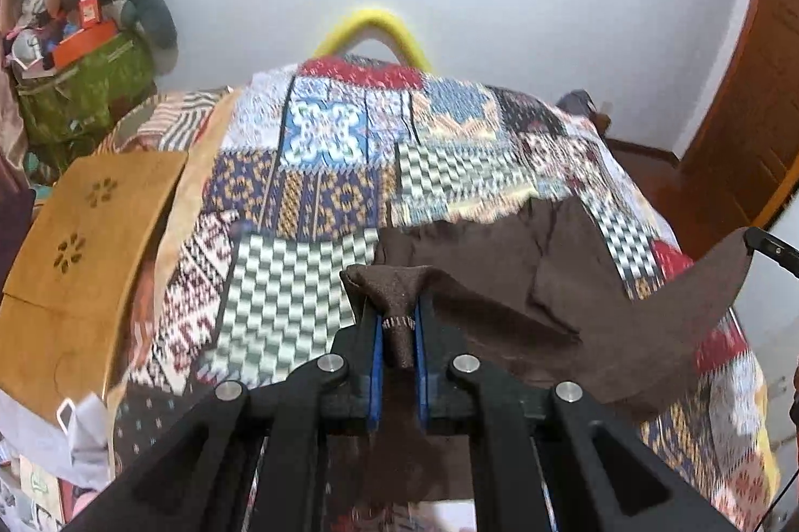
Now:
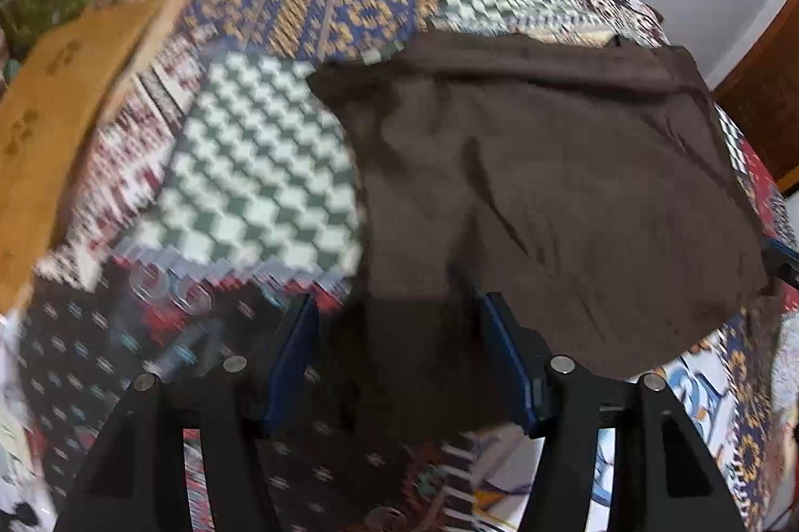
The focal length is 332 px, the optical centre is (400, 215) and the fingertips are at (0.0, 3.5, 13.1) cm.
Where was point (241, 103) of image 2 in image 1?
[262, 274]
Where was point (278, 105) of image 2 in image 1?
[288, 277]
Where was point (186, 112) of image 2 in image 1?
[225, 279]
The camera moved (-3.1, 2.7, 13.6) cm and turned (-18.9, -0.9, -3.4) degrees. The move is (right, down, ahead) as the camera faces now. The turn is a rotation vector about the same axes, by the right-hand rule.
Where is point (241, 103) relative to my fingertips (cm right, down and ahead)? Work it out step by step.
In image 1: (262, 274)
Lens distortion: too large to triangulate
Depth ≈ 22.5 cm
Right of the camera ≈ -12.3 cm
Down from the camera ≈ -8.7 cm
Offset = (right, down, depth) - fingertips = (-12.3, -8.7, 22.5) - (0.0, 3.5, 13.1) = (-12.3, -12.2, 9.4) cm
Between the fingers? no
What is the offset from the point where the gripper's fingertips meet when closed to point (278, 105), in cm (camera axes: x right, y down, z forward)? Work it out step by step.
In image 1: (288, 277)
Lens distortion: too large to triangulate
Depth ≈ 23.2 cm
Right of the camera ≈ -9.4 cm
Down from the camera ≈ -8.4 cm
Offset = (right, down, depth) - fingertips = (-9.4, -8.4, 23.2) - (0.0, 3.5, 13.1) = (-9.4, -11.9, 10.1) cm
Between the fingers? no
